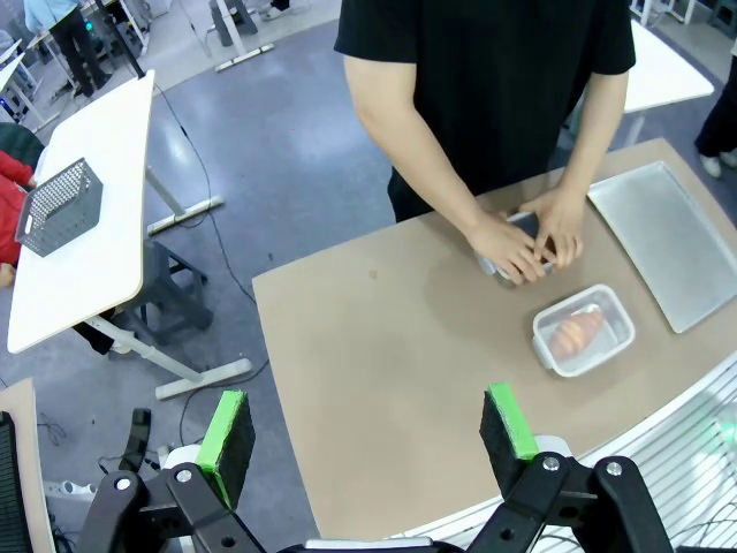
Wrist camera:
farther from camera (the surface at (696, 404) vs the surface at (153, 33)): surface at (153, 33)
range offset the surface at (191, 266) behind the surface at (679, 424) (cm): 126
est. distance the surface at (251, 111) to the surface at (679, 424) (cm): 281
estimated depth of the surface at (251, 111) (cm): 259
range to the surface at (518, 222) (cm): 84
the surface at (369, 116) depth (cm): 69
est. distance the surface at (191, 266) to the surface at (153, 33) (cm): 373
